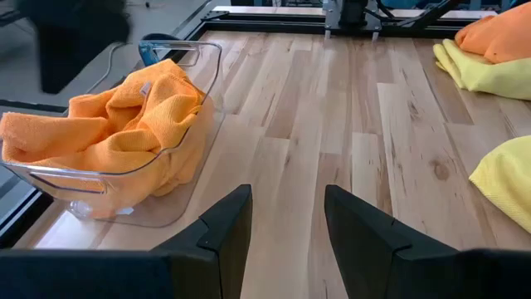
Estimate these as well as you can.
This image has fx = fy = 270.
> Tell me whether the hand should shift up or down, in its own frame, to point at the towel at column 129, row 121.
Down
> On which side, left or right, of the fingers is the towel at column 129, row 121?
Left
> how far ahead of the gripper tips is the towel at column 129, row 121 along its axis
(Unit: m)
0.229m
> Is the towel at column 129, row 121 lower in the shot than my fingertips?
No
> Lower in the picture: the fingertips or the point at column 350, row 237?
The point at column 350, row 237
